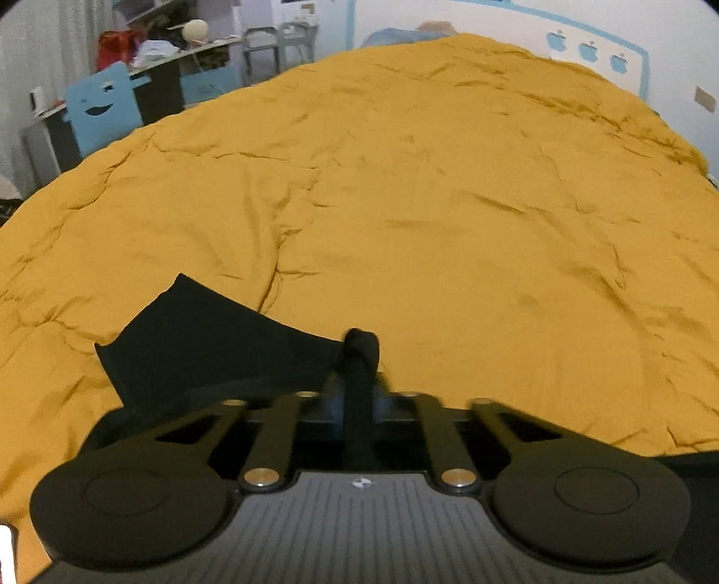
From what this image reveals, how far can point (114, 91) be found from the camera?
1.031 metres

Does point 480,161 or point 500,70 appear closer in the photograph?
point 480,161

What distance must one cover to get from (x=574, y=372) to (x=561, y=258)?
0.451 ft

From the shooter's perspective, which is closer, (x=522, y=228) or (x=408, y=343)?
(x=408, y=343)

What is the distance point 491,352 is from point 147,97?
2.113 metres

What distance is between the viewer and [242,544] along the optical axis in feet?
0.140

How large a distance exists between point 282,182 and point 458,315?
271mm

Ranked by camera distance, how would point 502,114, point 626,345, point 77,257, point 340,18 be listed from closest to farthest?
point 626,345
point 77,257
point 502,114
point 340,18

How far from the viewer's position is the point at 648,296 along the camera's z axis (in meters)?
0.255

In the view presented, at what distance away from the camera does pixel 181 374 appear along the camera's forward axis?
0.187 m

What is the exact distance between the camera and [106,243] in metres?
0.298

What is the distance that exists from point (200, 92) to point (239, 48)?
1.244 ft

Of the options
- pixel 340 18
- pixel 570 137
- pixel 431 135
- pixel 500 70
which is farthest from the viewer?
pixel 340 18

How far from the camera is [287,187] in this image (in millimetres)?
380

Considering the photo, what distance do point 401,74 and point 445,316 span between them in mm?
902

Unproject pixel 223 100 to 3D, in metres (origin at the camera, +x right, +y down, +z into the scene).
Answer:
(-0.287, -0.413, 0.565)

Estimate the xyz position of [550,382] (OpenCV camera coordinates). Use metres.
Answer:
(0.133, 0.058, 0.203)

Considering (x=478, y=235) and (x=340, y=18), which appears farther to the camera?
(x=340, y=18)

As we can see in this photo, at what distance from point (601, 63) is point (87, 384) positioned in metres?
1.977

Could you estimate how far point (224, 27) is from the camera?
4.264 feet

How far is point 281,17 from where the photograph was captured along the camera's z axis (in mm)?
1369

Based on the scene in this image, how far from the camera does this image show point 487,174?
419mm

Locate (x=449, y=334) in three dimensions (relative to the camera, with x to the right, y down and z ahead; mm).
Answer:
(63, 25, 236)
